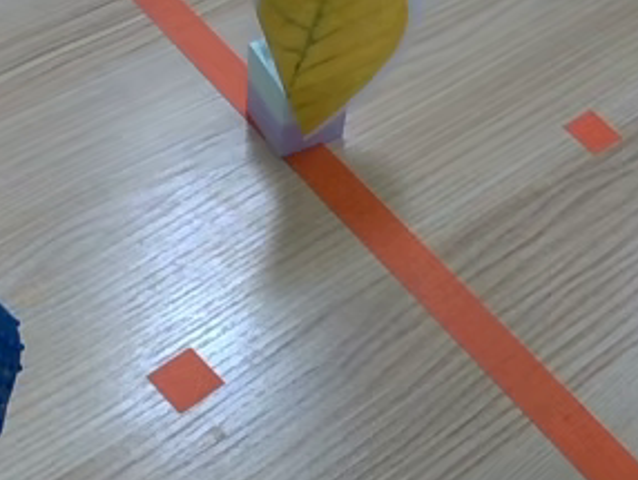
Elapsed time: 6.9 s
Q: Estimate how far from the lens the spot at pixel <39, 186> is.
A: 35.5 centimeters.
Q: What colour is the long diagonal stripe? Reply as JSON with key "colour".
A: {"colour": "orange-red"}
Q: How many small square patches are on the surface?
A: Two patches
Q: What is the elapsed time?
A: 6.9 s
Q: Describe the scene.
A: A yellow leaf with a visible central vein is in front of a small pale blue and purple box-like object on a wood-grain surface. A long orange-red stripe runs diagonally across the surface, with a small square patch of similar colour on each side. Part of a dark blue object shows at the left edge.
Q: Guess how far the yellow leaf at <333, 14> is from the lens.
A: Depth: 31.9 centimeters.
Q: Give the depth of the spot at pixel <594, 137> relative to the camera.
A: Roughly 39.9 centimeters from the viewpoint.
